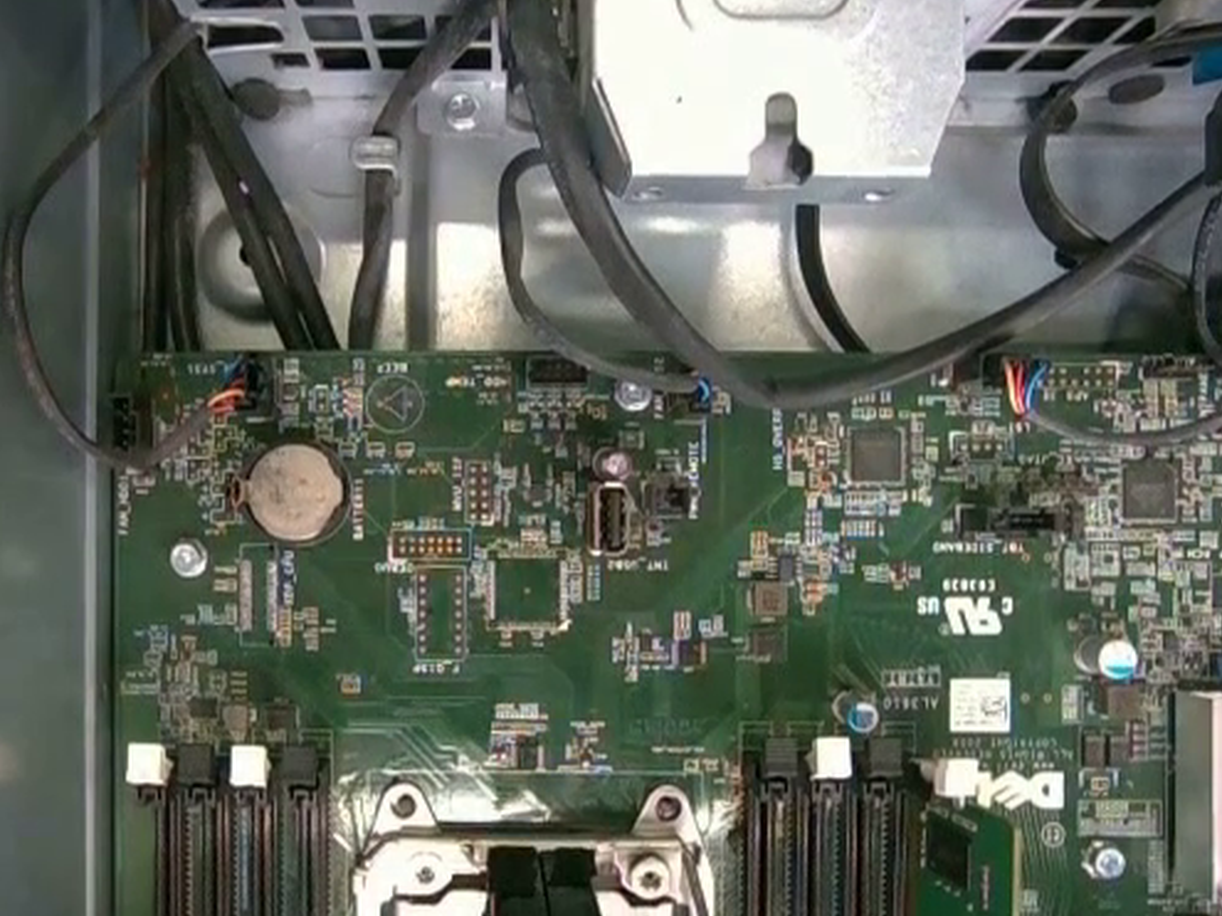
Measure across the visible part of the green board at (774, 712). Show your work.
Actual size ≈ 22.5 cm
Endpoints: (114, 686), (1170, 728)
Size in pixels = √((1170 - 114)² + (728 - 686)²) = 1057 px
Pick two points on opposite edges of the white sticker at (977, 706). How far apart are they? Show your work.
Actual size ≈ 1.3 cm
Endpoints: (949, 706), (1010, 706)
Size in pixels = 1010 - 949 = 61 px
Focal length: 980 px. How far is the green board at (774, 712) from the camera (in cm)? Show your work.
Distance = focal length × actual size / size in pixels = 980 × 22.5 / 1057 = 20.9 cm
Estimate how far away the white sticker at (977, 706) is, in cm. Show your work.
Distance = focal length × actual size / size in pixels = 980 × 1.3 / 61 = 20.9 cm
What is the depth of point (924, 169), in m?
0.13
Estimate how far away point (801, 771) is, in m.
0.20
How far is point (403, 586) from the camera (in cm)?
20.8
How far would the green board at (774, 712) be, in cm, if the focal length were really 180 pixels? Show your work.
Distance = focal length × actual size / size in pixels = 180 × 22.5 / 1057 = 3.8 cm
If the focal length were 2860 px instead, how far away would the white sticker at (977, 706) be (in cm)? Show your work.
Distance = focal length × actual size / size in pixels = 2860 × 1.3 / 61 = 61.0 cm
